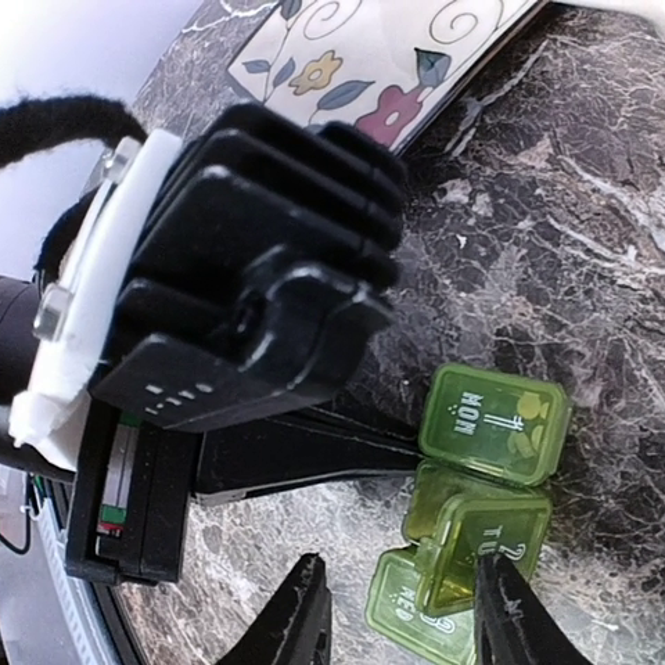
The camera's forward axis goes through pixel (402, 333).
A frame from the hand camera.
What would the camera-frame (x right, y down, z forward) coordinates of the lid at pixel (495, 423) be, in centimeters, if you shifted the origin to the gripper's fingertips? (2.5, -2.7, 3.4)
